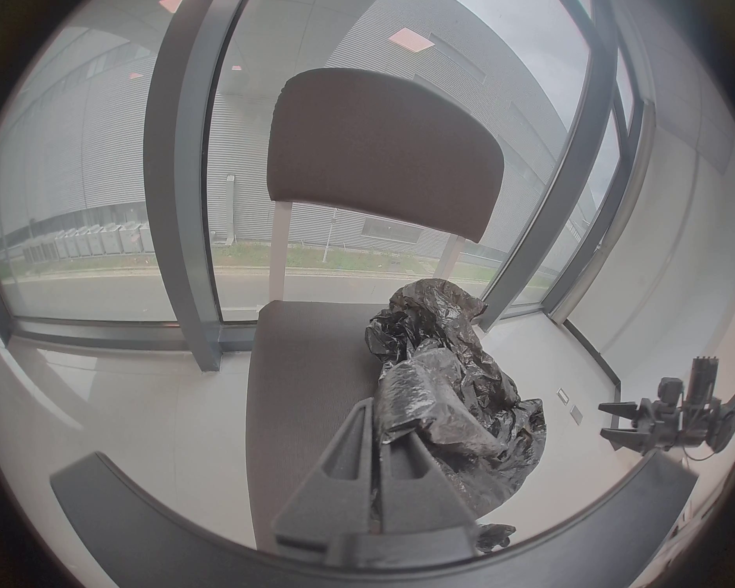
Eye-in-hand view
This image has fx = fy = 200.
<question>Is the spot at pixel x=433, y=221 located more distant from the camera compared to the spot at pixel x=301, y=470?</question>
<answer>Yes</answer>
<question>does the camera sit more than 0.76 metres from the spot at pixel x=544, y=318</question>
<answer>Yes</answer>
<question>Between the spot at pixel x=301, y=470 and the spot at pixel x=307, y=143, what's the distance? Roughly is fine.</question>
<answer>0.32 metres</answer>
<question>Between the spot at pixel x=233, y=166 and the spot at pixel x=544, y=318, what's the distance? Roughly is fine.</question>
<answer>2.42 metres</answer>
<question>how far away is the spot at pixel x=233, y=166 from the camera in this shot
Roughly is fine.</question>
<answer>0.35 metres</answer>
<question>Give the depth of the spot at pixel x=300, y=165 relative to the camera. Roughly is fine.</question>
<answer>0.21 metres</answer>
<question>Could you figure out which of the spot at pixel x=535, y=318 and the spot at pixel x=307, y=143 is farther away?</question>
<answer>The spot at pixel x=535, y=318</answer>
